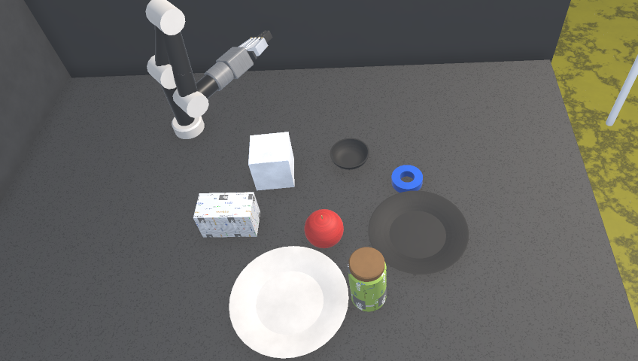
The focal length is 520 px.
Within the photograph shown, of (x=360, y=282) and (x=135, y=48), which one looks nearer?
(x=360, y=282)

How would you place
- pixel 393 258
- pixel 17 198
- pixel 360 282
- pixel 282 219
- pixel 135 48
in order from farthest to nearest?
pixel 135 48 > pixel 17 198 > pixel 282 219 > pixel 393 258 > pixel 360 282

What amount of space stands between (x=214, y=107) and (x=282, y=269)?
21.14 inches

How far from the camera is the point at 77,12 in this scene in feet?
4.426

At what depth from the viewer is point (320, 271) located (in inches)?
40.39

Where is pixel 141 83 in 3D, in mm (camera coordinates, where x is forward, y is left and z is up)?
(1467, 504, 277)

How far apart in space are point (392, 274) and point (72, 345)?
63.4 centimetres

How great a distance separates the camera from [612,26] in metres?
2.418

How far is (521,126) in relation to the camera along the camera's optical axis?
1222mm

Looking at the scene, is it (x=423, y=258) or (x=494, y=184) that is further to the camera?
(x=494, y=184)

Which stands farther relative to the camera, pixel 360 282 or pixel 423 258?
pixel 423 258

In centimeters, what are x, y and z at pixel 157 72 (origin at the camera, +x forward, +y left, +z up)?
(115.1, 36.0, 24.1)

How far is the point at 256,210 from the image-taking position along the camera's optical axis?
3.640 feet

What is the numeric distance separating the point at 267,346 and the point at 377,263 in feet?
0.841

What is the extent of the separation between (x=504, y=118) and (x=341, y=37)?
46.4cm

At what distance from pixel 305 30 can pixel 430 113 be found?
0.392 metres

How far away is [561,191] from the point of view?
1098 mm

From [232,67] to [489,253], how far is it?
2.361ft

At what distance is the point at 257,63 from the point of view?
1445 mm

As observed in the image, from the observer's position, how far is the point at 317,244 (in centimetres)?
103.0

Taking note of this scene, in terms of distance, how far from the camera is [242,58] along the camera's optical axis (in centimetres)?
125.3

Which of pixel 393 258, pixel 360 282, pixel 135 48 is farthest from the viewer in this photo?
pixel 135 48

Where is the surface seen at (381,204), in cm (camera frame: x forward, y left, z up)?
(110.2, -13.4, -5.2)
